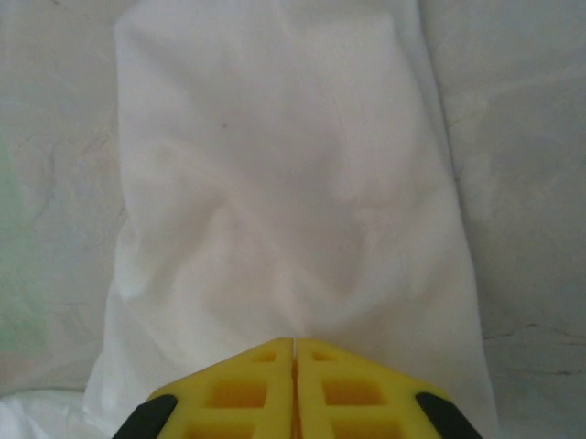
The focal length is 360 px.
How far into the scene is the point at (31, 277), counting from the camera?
21.4 centimeters.

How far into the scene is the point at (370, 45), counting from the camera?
8.4 centimeters.

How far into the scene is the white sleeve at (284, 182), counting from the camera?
9.9 centimeters.

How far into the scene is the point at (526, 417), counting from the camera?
8.2 centimeters.

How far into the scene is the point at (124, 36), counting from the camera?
12.9 centimeters.

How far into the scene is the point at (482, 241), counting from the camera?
8.0 centimeters.

